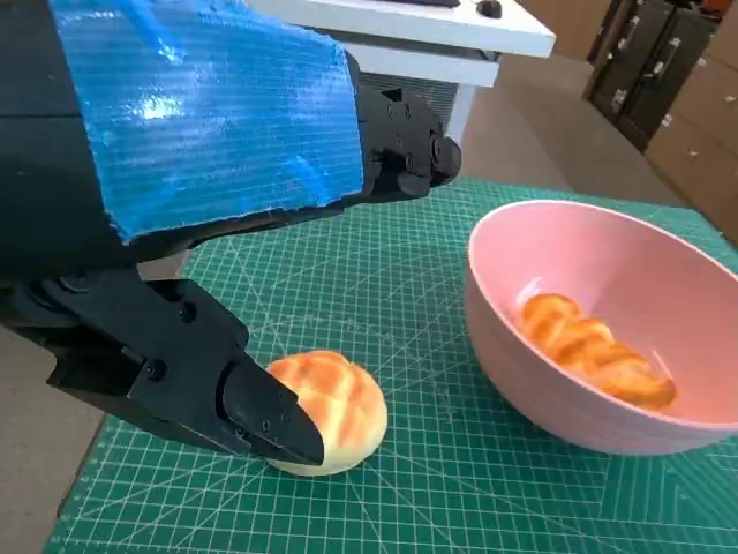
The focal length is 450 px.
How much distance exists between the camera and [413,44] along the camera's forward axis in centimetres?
98.7

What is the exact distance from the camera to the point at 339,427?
22.7 cm

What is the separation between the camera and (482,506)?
0.261 metres

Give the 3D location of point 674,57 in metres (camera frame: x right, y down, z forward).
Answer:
(1.625, -1.181, 2.375)

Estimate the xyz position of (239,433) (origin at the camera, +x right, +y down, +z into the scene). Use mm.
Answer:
(-27, 32, 94)

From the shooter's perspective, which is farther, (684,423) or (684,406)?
(684,406)

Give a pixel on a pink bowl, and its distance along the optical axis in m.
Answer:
(540, 375), 0.232 m

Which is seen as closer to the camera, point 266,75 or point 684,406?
point 266,75

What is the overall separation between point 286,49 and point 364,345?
0.918 feet

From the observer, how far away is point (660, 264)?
334mm

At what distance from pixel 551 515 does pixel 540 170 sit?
214.4 cm

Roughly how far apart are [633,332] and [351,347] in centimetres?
21.6

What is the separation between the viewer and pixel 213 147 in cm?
6.2

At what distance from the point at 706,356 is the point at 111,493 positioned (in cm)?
37.3

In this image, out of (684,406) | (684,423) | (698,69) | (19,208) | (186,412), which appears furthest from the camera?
(698,69)

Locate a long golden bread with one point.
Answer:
(594,350)

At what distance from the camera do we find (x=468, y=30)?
37.64 inches

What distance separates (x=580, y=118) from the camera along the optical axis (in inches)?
109.55

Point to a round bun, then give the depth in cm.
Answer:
(331, 410), 22.9 cm

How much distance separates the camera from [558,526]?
25.8 centimetres
